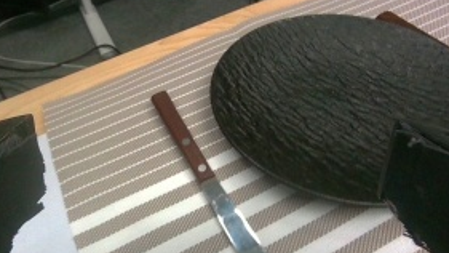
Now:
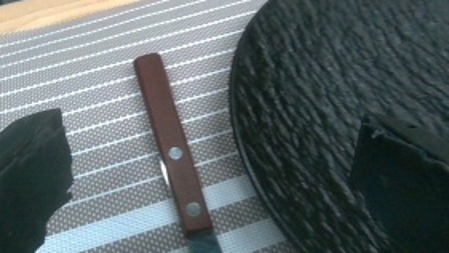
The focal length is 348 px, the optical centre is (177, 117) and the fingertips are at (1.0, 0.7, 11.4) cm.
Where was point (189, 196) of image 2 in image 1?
[198, 162]
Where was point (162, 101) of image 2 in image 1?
[173, 117]
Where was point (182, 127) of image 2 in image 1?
[188, 129]
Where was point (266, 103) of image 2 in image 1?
[233, 106]
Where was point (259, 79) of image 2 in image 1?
[228, 94]
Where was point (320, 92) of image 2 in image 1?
[265, 96]
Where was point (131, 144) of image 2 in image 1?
[158, 145]
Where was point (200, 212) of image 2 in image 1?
[206, 169]
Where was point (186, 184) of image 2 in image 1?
[195, 157]
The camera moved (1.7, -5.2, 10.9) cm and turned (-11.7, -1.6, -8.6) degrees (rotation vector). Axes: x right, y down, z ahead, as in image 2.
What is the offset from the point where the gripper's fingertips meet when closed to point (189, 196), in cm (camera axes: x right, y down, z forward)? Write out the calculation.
In image 1: (198, 162)
Lens distortion: small
With the camera's turn undone = (198, 162) rotated by (11.7, 1.6, 8.6) degrees = (206, 94)
Disparity in y = 94 − 196 = -102 px
Pixels from centre = 94 − 117 = -23 px
Depth = (focal length × move down − pixels from centre × move ahead) ÷ disparity = (348 × (-5.2) − (-23) × 10.9) ÷ (-102) = (-1809.6 − (-250.7)) ÷ (-102) = -1558.9 ÷ (-102) = 15.3 cm
Right of the camera = (x − centre x) × depth ÷ focal length = (189 − 177) × 15.3 ÷ 348 = 0.5 cm
Down from the camera = (y − centre y) × depth ÷ focal length = (196 − 117) × 15.3 ÷ 348 = 3.5 cm
Offset = (right, down, depth) − fingertips = (0.5, 3.5, 15.3) − (1.0, 0.7, 11.4) = (-0.5, 2.8, 3.9) cm
Would the fingertips close on that exact spot? no
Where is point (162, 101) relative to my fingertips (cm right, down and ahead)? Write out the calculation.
In image 1: (173, 117)
Lens distortion: small
With the camera's turn undone = (173, 117) rotated by (11.7, 1.6, 8.6) degrees = (188, 45)
Disparity in y = 45 − 101 = -56 px
Pixels from centre = 45 − 117 = -72 px
Depth = (focal length × move down − pixels from centre × move ahead) ÷ disparity = (348 × (-5.2) − (-72) × 10.9) ÷ (-56) = (-1809.6 − (-784.8)) ÷ (-56) = -1024.8 ÷ (-56) = 18.3 cm
Right of the camera = (x − centre x) × depth ÷ focal length = (162 − 177) × 18.3 ÷ 348 = -0.8 cm
Down from the camera = (y − centre y) × depth ÷ focal length = (101 − 117) × 18.3 ÷ 348 = -0.8 cm
Offset = (right, down, depth) − fingertips = (-0.8, -0.8, 18.3) − (1.0, 0.7, 11.4) = (-1.8, -1.5, 6.9) cm
Would the fingertips close on that exact spot? no
